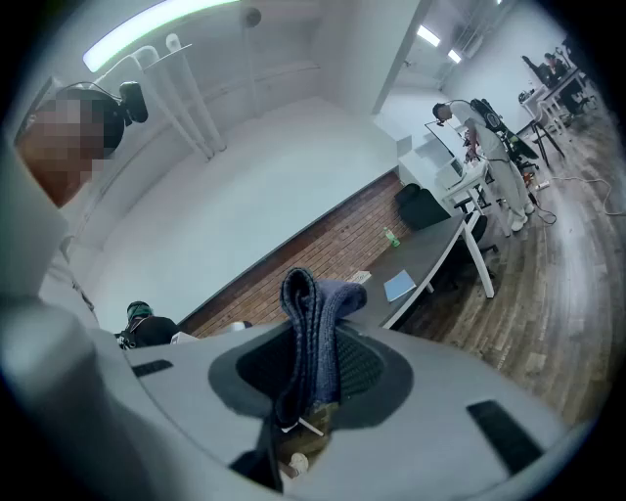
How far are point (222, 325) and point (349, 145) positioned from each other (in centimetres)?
234.8

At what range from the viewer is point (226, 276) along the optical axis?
113.4cm

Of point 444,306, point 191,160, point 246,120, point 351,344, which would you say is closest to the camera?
point 351,344

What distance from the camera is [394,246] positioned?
1276mm

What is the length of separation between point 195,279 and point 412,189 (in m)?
2.396

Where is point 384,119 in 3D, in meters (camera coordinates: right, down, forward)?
(0.925, -1.617, 1.387)

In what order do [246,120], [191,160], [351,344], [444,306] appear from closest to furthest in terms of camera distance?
[351,344]
[444,306]
[191,160]
[246,120]

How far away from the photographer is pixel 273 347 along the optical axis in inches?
2.98

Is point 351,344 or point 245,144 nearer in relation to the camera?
point 351,344

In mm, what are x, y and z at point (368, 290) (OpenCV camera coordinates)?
(380, 278, 928)

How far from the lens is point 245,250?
46.69 inches

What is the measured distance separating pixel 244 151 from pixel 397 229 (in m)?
1.905

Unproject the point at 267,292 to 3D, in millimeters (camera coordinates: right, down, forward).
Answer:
(-398, 398, 1283)

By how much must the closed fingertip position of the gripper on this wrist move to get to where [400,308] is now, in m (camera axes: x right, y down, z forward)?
(0.397, 0.211, 0.455)

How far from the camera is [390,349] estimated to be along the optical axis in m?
0.060

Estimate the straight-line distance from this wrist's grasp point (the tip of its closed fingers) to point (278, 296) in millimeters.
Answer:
1274

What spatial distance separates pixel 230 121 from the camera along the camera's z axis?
1.371 m

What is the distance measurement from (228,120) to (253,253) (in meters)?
1.734

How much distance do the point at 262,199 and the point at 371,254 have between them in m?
1.180

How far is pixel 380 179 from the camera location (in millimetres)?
1595

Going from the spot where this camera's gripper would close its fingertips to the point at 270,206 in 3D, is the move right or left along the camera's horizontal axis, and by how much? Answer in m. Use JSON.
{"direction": "left", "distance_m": 0.358}

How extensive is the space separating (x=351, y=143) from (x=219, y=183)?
1.535 m

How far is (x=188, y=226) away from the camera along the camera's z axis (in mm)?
1166

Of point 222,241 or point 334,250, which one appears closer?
point 222,241

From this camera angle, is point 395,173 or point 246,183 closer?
point 246,183

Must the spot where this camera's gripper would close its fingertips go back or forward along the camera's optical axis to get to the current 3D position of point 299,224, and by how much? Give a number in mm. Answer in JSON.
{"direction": "forward", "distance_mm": 1164}

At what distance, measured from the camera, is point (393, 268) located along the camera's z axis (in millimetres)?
927
